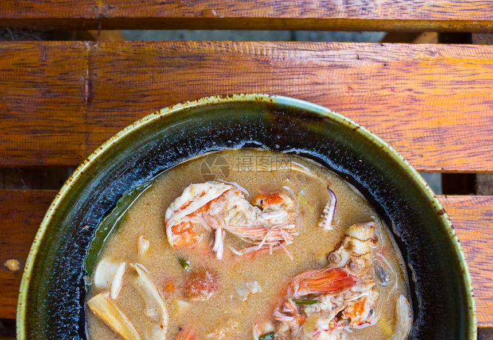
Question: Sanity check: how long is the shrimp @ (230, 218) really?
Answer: 2.2 in

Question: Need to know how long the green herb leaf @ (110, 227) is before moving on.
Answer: 2.1 in

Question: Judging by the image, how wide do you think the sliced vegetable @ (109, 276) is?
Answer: 0.5 in

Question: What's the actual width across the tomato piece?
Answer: 0.6 in

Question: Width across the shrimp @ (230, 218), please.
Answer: 1.3 in

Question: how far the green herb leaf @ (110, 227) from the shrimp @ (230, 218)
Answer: 2.1 in

